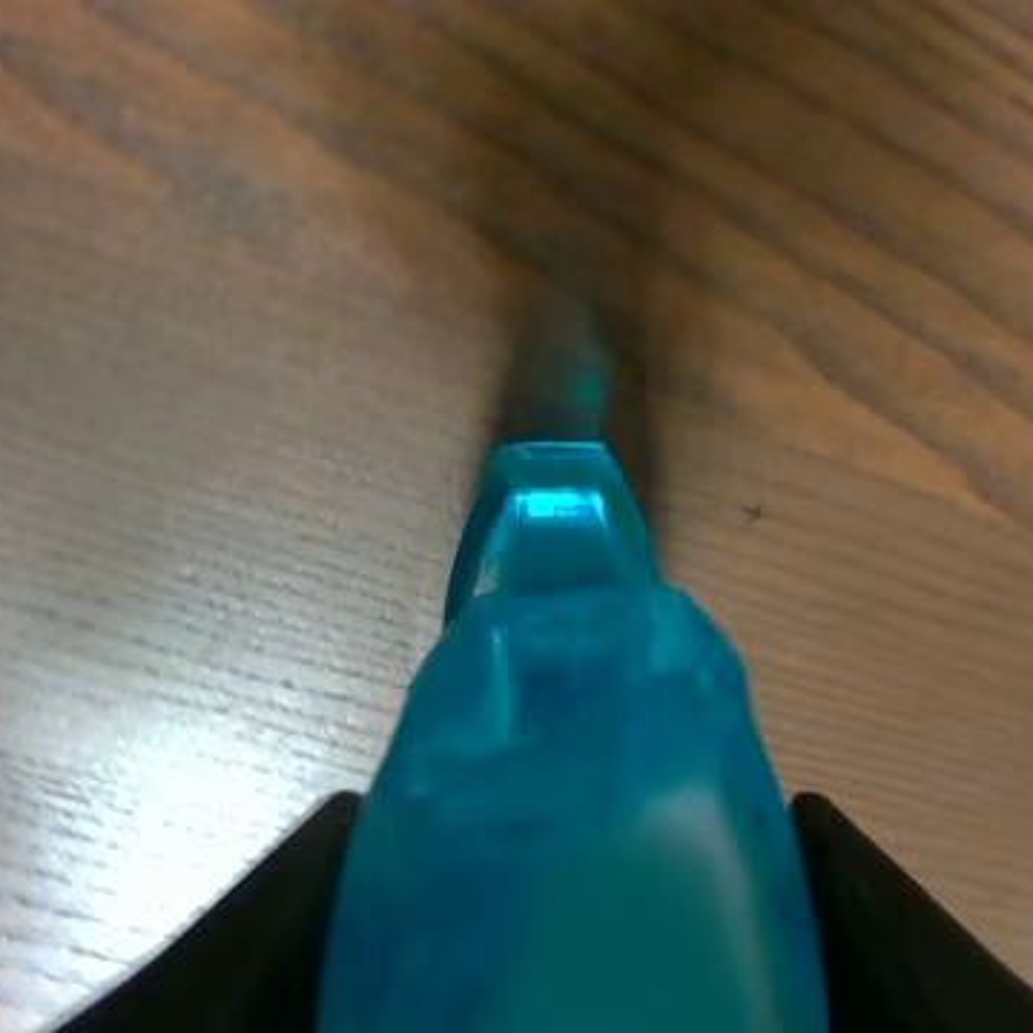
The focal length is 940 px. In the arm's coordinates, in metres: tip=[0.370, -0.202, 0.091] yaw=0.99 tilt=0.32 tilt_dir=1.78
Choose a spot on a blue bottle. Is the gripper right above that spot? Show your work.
Blue bottle: pixel (575, 890)
Spot straight below the gripper: (446, 575)
Offset right in the image ≈ -0.003 m
Offset up in the image ≈ 0.010 m (measured parallel to the ground, though from here the point appears below the landing spot)
Image right, in the arm's axes = (cos(yaw), sin(yaw)) = (cos(0.99), sin(0.99)) = (0.549, 0.836)
Image up, in the arm's axes = (-sin(yaw), cos(yaw)) = (-0.836, 0.549)
Move = offset right · image right + offset up · image up = -0.003 · (0.549, 0.836) + 0.010 · (-0.836, 0.549) = (-0.010, 0.003) m
Goal = tip + move = (0.370, -0.202) + (-0.010, 0.003) = (0.360, -0.199) m
Distance to move = √((-0.010)² + 0.003²) = 0.010 m
Lined up (within 0.02 m)? 0.010 < 0.02, so yes
